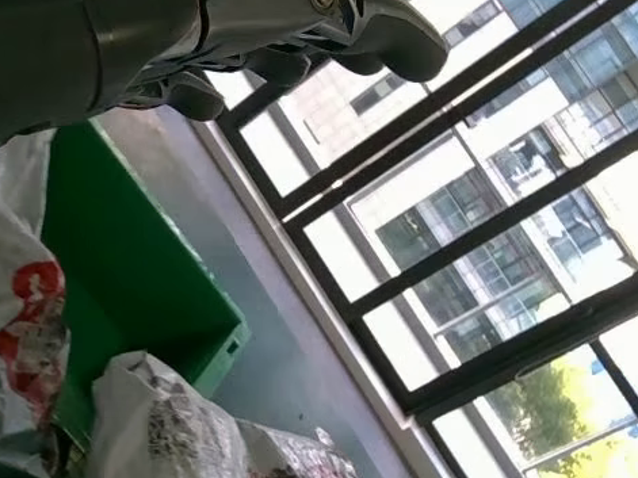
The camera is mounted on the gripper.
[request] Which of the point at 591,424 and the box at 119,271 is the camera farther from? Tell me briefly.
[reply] The point at 591,424 is the farther one.
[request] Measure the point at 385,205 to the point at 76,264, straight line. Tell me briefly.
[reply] Roughly 7.8 ft.
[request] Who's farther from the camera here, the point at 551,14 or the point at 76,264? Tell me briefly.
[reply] The point at 551,14.
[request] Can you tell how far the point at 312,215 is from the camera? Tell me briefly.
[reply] 9.6 ft or so.
